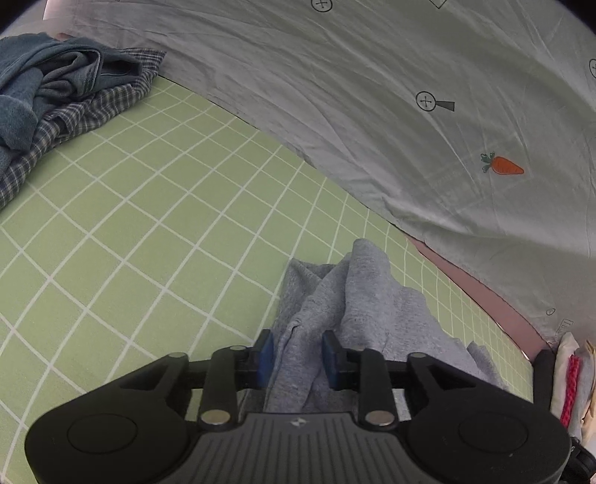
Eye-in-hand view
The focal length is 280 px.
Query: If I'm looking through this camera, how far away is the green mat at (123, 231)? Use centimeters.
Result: Around 18.4cm.
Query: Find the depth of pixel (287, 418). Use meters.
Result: Around 0.061m.
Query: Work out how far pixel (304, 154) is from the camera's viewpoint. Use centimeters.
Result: Around 36.3cm.
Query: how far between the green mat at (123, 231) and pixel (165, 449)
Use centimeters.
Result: Around 18.8cm.
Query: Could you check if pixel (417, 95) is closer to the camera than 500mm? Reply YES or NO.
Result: YES.
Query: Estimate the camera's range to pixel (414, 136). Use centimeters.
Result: Around 31.9cm.
